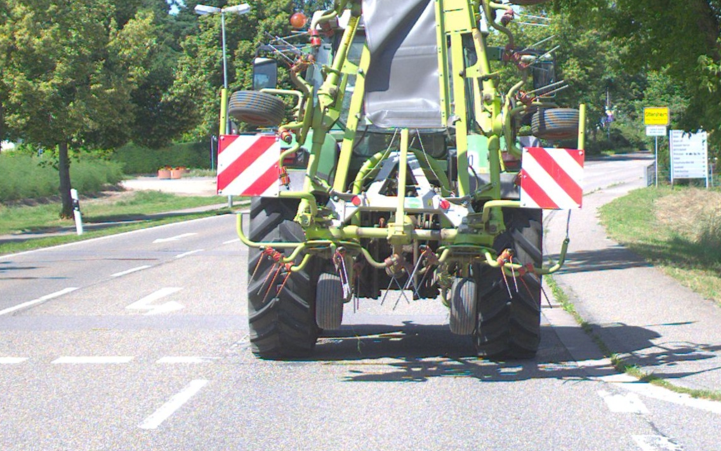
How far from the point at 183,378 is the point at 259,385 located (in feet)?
2.56

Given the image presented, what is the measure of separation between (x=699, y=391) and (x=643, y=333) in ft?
13.3

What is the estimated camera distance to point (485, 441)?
11943 millimetres

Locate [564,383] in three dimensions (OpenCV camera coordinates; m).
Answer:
(1.42, 1.09, 15.11)

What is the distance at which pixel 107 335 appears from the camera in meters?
19.1

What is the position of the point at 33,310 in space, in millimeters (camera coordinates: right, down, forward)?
(-3362, 868, 22545)

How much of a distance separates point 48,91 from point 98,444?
1810 inches

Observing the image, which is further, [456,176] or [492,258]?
[456,176]

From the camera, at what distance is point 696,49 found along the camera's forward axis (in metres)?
30.9

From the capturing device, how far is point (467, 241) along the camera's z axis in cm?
1513

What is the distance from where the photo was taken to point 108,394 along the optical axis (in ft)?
47.1

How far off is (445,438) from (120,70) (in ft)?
153

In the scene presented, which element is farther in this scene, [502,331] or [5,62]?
[5,62]

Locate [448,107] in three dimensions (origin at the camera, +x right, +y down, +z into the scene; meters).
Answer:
(0.58, -0.78, 14.42)

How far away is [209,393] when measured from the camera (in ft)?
47.5

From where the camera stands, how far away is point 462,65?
14527mm

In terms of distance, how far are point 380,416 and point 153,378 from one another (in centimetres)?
275

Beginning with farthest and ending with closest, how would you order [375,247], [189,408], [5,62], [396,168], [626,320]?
[5,62] → [626,320] → [396,168] → [375,247] → [189,408]

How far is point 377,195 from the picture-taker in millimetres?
15039

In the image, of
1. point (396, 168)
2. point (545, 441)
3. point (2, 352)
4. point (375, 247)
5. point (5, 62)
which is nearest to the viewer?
point (545, 441)

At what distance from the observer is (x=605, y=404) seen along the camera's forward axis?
13844 millimetres

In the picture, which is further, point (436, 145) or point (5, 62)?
point (5, 62)

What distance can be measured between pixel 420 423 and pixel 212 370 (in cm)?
348
